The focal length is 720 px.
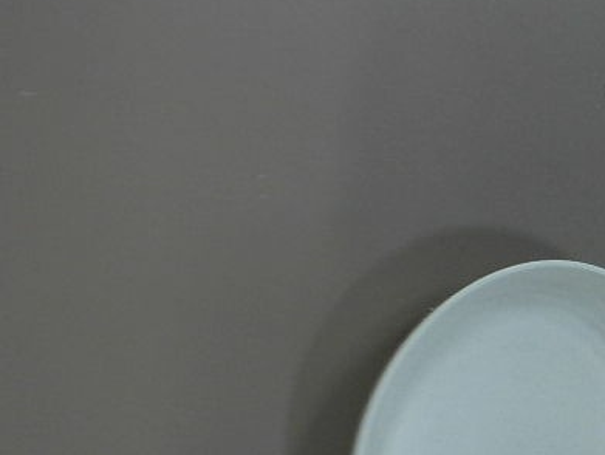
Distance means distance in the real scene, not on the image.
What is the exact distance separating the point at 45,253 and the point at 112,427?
0.259ft

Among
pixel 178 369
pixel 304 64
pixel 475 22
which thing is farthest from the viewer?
pixel 475 22

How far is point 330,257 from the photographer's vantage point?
0.34 metres

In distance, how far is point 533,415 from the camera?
0.37m

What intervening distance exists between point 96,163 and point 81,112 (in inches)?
0.88

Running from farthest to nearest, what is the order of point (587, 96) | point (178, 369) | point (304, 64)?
point (587, 96), point (304, 64), point (178, 369)

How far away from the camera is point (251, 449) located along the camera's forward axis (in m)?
0.33

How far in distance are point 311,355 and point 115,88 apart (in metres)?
0.15

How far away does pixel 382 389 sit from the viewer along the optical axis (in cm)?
33.1

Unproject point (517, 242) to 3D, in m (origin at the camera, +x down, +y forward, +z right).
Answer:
(0.007, 0.375, 0.109)

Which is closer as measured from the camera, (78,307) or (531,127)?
(78,307)

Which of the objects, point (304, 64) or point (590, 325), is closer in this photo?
point (304, 64)

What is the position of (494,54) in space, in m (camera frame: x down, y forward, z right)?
(-0.088, 0.370, 0.097)

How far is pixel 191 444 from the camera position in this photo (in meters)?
0.32

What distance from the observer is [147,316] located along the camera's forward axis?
30.8 centimetres

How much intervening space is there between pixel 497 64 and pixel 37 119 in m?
0.23

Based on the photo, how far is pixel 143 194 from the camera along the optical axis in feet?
1.01

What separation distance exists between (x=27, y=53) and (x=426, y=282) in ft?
0.69

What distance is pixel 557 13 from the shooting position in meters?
0.38

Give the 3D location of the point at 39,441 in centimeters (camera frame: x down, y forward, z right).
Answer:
(8.8, 29.2, -10.8)

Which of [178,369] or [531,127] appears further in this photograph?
[531,127]

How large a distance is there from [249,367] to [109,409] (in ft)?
0.21

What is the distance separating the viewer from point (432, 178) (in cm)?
35.7
